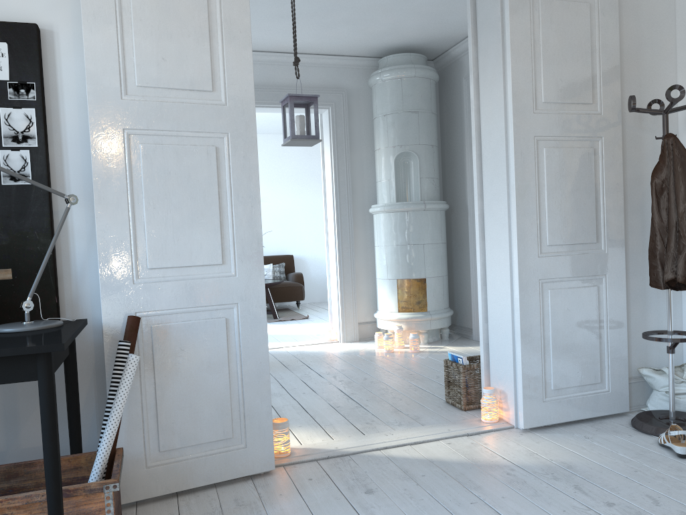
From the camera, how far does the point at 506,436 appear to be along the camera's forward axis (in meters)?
2.97

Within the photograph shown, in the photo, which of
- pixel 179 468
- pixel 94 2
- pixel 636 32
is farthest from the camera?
pixel 636 32

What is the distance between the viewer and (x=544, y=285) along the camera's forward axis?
3020mm

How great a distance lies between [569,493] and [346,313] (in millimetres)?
3752

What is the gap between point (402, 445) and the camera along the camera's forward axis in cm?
290

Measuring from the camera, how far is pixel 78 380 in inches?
95.7

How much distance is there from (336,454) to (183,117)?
1660 millimetres

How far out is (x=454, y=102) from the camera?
592 cm

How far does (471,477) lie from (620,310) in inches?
52.4

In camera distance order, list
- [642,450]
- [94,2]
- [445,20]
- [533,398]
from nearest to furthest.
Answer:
1. [94,2]
2. [642,450]
3. [533,398]
4. [445,20]

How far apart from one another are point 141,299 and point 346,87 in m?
4.13

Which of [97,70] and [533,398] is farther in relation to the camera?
[533,398]

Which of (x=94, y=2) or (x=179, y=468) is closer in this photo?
(x=94, y=2)

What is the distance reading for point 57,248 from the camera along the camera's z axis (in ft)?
7.84

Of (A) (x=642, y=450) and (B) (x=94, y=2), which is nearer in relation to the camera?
(B) (x=94, y=2)

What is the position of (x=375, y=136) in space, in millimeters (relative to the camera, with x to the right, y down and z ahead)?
(315, -1278, 5758)

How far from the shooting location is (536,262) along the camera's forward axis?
299cm

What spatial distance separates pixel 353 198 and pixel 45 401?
449 centimetres

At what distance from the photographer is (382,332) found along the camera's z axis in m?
5.97

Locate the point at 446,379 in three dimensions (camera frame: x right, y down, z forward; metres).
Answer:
(0.63, 0.68, 3.61)

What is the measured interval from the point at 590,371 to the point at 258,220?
1905 millimetres

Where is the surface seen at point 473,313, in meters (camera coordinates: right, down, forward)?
(1.25, 0.43, 5.69)

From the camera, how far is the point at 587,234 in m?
3.08
